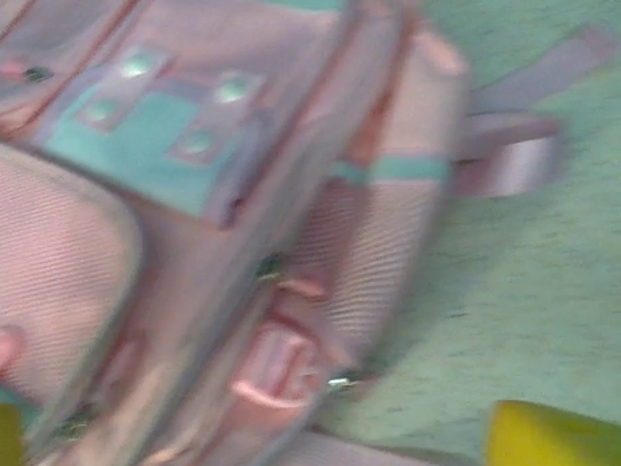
fingertips to the backpack at (132, 210) ... 15.2 cm
